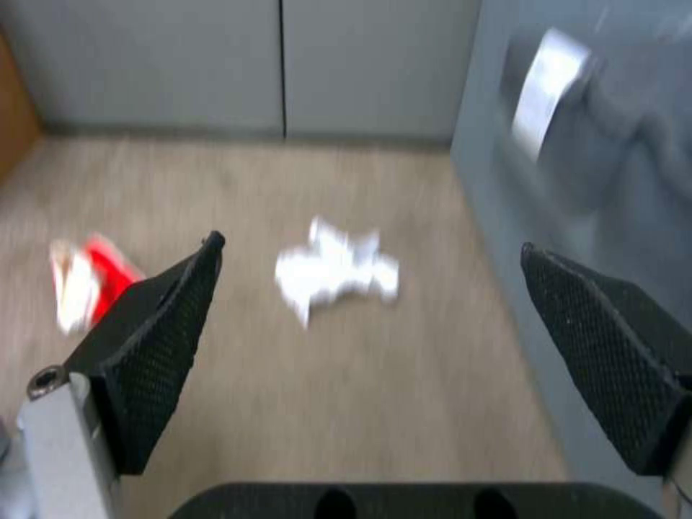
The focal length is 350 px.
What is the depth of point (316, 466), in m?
0.407
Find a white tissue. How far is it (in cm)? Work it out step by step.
Location: (313, 274)
Endpoints: (277, 283), (377, 251)
Size in the image = sqrt((377 - 277)^2 + (283 - 251)^2) = 105 px
Physical size: about 17.9 cm
Depth = focal length * physical size / size in the image = 350 * 17.9 / 105 = 59.7 cm
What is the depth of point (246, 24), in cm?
71.8
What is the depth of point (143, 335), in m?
0.078
